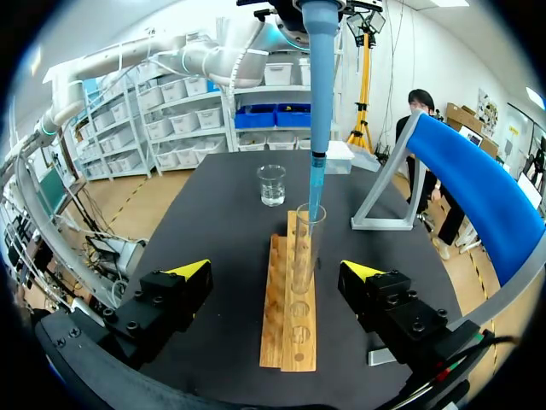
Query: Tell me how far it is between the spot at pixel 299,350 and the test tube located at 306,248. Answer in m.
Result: 0.115 m
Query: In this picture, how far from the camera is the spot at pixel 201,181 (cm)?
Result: 54.7 cm
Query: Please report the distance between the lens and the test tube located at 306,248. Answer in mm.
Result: 137 mm
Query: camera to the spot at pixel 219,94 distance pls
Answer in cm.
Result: 154.3 cm
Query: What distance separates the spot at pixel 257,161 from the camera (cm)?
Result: 63.3 cm
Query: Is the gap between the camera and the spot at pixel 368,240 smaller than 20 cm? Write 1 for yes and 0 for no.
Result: 0
